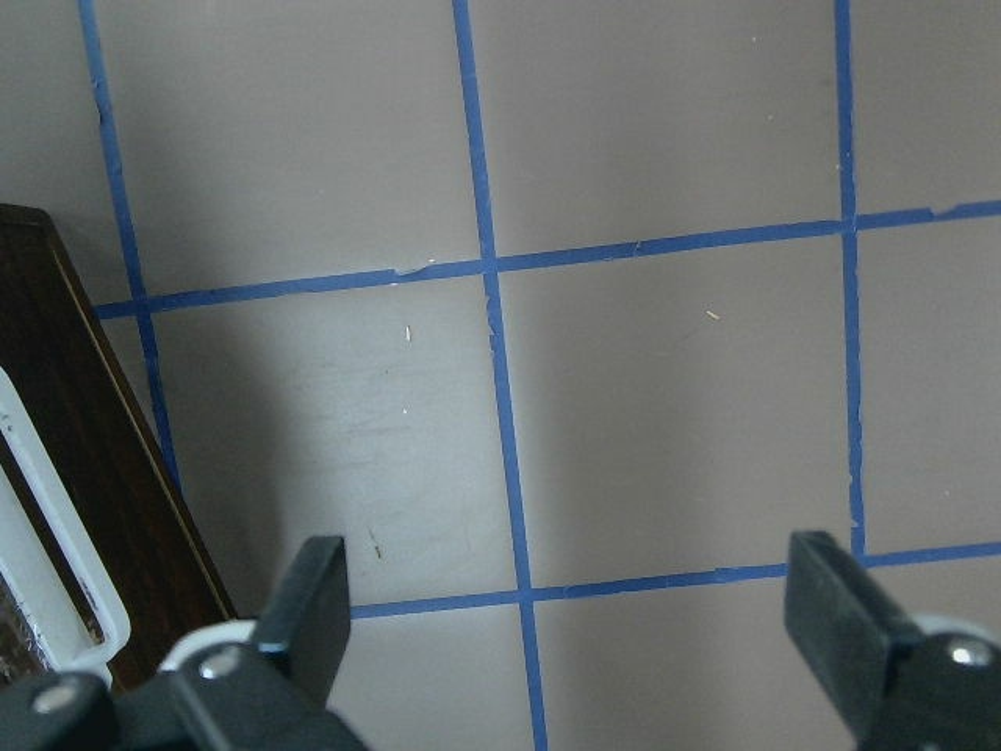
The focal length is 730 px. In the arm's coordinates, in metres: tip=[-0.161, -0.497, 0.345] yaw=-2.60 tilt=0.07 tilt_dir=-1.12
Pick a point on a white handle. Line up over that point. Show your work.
White handle: at (28, 452)
Spot straight below the gripper: (538, 360)
Gap right in the image ≈ -0.243 m
Gap up in the image ≈ -0.021 m
Image right, in the arm's axes = (cos(yaw), sin(yaw)) = (cos(-2.60), sin(-2.60)) = (-0.857, -0.516)
Image up, in the arm's axes = (-sin(yaw), cos(yaw)) = (0.516, -0.857)
Move = gap right × image right + gap up × image up = -0.243 × (-0.857, -0.516) + (-0.021) × (0.516, -0.857) = (0.197, 0.143) m
Goal = tip + move = (-0.161, -0.497) + (0.197, 0.143) = (0.036, -0.354) m
Length of the move = √(0.197² + 0.143²) = 0.243 m
Lined up before the move (within 0.02 m)? 0.243 ≥ 0.02, so no
